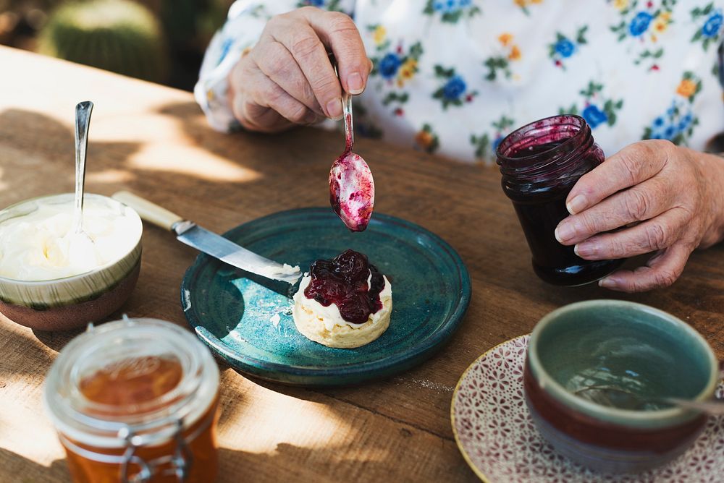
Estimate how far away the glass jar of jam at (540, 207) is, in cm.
69.8
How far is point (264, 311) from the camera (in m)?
0.722
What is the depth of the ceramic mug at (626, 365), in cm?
57.4
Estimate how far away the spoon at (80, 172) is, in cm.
71.9
